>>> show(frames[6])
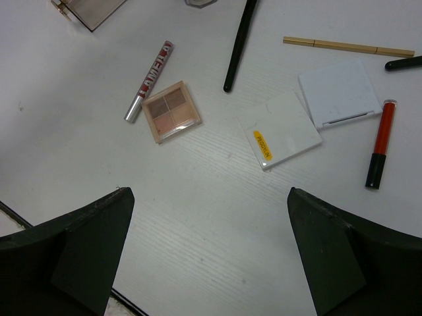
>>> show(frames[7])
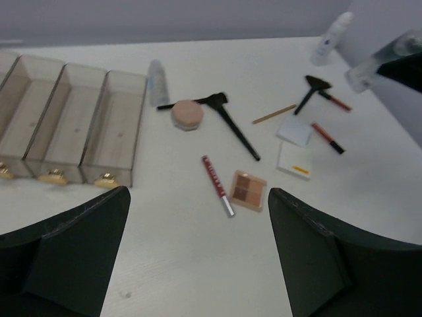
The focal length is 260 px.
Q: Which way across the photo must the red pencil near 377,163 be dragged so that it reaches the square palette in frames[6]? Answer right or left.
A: Left.
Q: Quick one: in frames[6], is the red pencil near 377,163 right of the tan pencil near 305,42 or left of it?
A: Right.
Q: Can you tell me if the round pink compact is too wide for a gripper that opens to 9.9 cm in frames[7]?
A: Nope.
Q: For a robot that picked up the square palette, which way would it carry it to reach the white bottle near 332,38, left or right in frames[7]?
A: Right.
